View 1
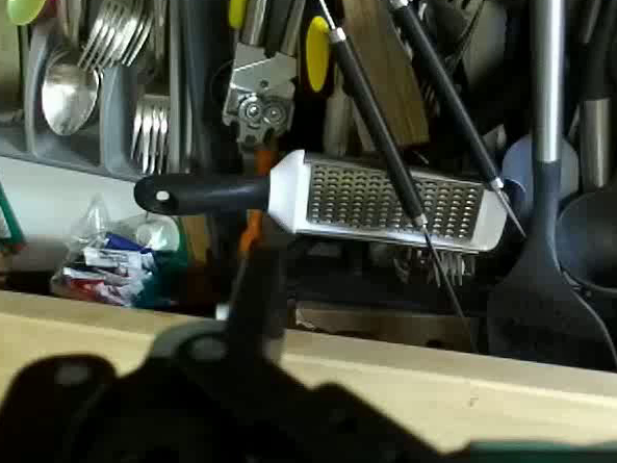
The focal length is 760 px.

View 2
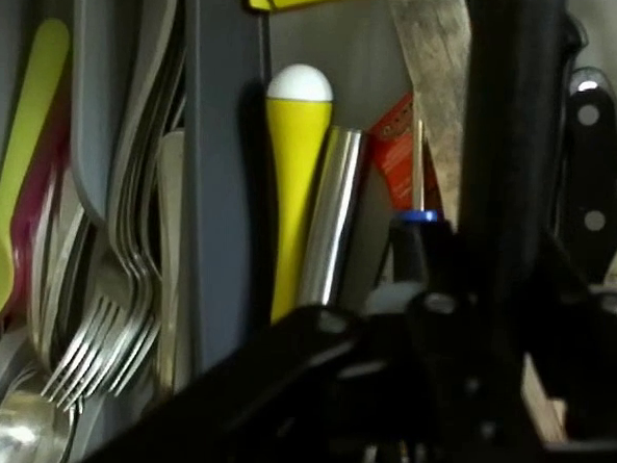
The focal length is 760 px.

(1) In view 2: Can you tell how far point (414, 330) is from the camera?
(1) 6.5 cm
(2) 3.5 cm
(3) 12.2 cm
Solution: 3
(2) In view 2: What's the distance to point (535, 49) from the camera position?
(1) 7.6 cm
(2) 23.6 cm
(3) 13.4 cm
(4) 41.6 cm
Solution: 3
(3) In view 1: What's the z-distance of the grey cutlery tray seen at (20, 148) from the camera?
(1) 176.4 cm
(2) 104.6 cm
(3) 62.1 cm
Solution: 3
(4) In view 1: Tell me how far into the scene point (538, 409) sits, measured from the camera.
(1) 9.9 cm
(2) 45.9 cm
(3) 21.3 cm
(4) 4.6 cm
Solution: 2
